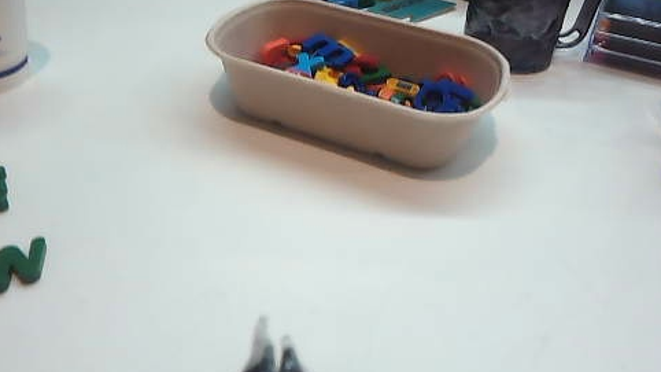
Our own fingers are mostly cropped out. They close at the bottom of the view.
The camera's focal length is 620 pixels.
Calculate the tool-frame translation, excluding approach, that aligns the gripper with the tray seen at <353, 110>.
Move the gripper 1.5cm right and 10.0cm down.
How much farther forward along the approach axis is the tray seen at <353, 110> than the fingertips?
24.0cm along the approach axis.
